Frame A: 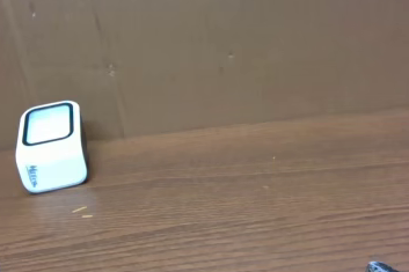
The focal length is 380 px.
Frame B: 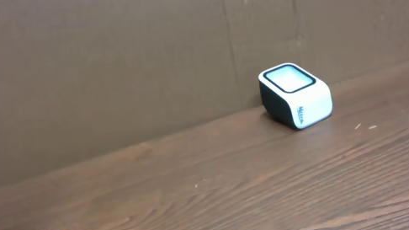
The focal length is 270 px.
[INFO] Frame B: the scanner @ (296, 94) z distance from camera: 0.47 m.
